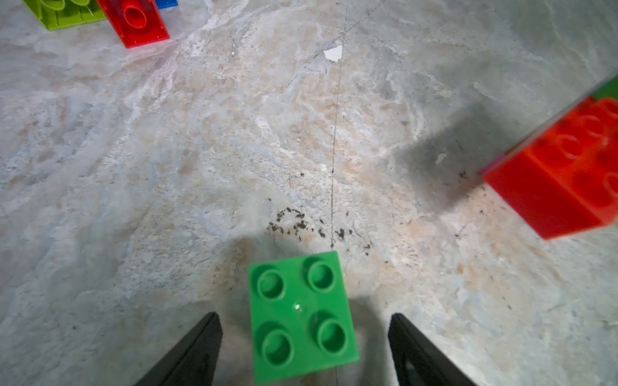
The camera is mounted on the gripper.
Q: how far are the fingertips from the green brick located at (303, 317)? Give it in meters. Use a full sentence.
The green brick located at (303, 317) sits 0.030 meters from the gripper's fingertips.
